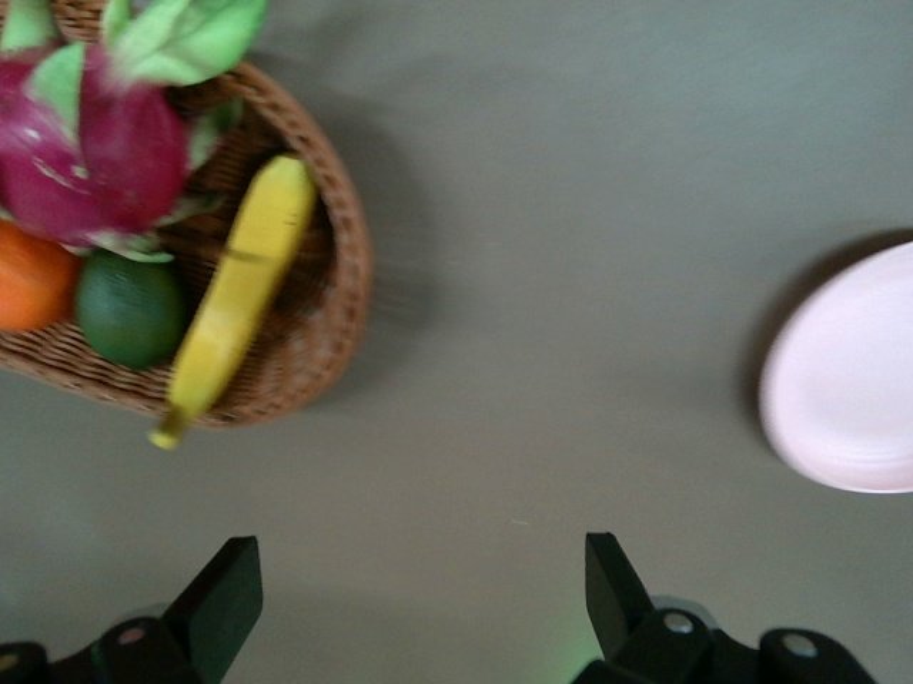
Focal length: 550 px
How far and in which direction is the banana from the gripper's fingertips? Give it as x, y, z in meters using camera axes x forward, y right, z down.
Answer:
(0.145, -0.090, -0.141)
